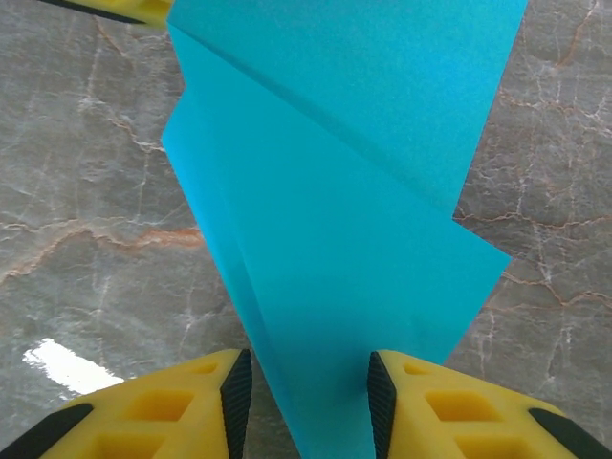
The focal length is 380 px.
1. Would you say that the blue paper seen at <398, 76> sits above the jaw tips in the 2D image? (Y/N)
Y.
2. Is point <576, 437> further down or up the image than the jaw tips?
Down.
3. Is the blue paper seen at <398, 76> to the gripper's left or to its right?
Right.
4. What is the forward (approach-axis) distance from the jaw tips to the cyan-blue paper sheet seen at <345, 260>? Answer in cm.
2.0 centimeters.
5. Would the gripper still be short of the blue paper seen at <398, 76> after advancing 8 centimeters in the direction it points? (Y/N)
N.
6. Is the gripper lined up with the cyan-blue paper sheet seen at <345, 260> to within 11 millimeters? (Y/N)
N.
